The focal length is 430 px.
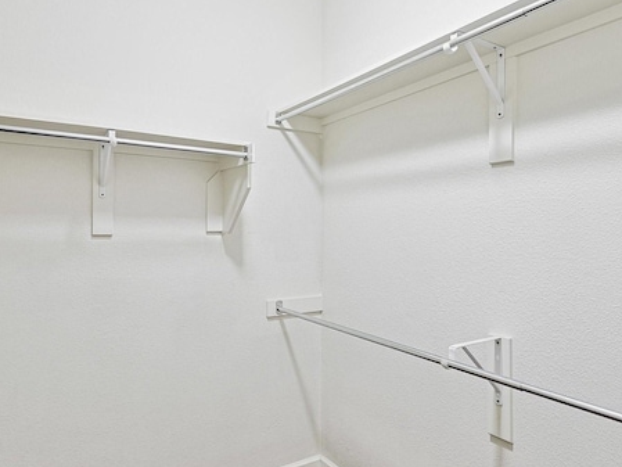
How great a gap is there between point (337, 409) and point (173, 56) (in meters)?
1.74

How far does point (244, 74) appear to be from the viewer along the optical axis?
1915mm

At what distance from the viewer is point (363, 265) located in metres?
1.92

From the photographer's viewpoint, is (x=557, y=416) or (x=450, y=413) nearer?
(x=557, y=416)

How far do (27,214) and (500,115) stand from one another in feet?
5.32

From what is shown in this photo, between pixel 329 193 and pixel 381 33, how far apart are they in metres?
0.73

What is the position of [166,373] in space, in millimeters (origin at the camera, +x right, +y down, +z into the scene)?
(-598, 577, 1703)

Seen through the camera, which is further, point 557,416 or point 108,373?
point 108,373

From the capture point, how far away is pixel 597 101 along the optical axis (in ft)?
4.02

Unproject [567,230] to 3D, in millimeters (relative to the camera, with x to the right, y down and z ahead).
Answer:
(698, -8, 1278)

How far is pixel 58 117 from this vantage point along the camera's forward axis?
1350mm

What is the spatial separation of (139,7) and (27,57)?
48 centimetres

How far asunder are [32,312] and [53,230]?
301mm

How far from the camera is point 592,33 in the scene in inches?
48.8

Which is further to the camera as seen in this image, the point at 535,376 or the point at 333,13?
the point at 333,13

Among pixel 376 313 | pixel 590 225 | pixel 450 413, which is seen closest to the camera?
pixel 590 225

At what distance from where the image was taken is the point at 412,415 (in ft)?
5.60

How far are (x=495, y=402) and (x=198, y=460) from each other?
3.92 ft

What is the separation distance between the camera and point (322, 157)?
215cm

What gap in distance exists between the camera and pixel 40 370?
1437 millimetres

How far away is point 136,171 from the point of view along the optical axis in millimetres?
1637

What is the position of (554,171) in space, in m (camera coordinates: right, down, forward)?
(0.68, -0.18, 1.30)

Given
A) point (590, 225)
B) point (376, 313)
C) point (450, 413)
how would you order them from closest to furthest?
point (590, 225) → point (450, 413) → point (376, 313)
